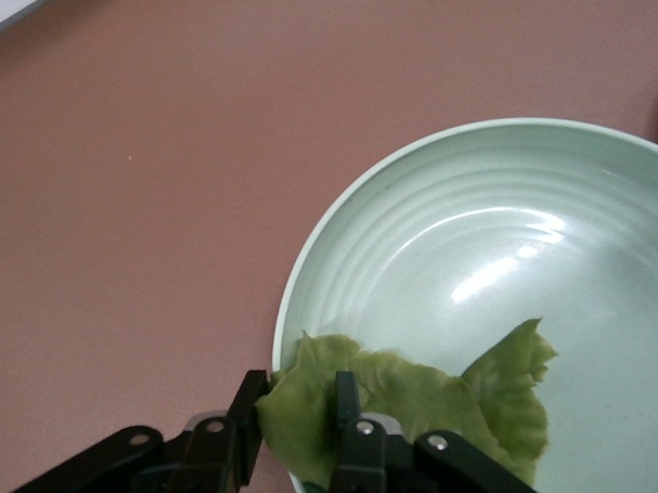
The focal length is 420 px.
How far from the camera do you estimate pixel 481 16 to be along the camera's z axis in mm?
223

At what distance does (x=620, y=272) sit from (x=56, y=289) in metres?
0.257

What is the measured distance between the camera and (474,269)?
18.2 centimetres

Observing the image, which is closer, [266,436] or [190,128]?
[266,436]

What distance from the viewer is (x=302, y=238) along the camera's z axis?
19.8 cm

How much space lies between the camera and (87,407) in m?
0.186

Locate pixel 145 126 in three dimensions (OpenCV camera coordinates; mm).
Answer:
(-98, -65, 224)

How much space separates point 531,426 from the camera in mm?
152

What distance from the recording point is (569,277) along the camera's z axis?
0.583ft

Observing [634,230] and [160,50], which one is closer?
[634,230]

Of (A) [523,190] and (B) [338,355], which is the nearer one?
(B) [338,355]

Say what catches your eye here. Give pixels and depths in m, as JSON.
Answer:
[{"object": "limp lettuce", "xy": [410, 407], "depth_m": 0.152}]

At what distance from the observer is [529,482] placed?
14.9 centimetres

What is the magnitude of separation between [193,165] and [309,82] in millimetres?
74

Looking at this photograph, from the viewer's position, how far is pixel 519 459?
5.91 inches

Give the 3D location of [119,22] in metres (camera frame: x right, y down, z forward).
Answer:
(-0.124, -0.133, 0.247)

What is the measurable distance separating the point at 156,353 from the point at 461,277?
140mm

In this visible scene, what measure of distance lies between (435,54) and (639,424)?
18.9 centimetres
